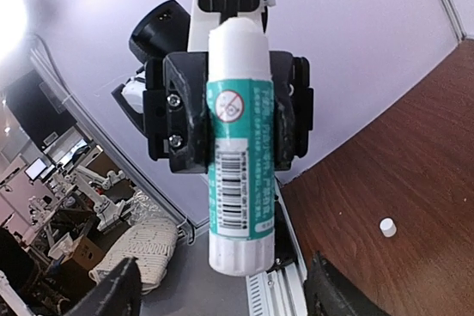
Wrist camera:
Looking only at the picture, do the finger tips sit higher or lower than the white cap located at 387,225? In the picture, the finger tips appear lower than the white cap located at 387,225.
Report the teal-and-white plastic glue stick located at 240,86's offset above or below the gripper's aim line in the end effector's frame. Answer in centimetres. Move 6.0 centimetres up.
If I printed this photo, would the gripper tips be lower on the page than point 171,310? No.
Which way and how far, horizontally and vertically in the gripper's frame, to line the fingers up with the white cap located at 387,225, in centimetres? Go 27.0 centimetres right and 22.9 centimetres down.
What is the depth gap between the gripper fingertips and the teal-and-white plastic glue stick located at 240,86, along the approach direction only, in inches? About 0.9 inches along the axis.
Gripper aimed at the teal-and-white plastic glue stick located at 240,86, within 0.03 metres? No
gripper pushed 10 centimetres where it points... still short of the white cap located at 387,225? Yes
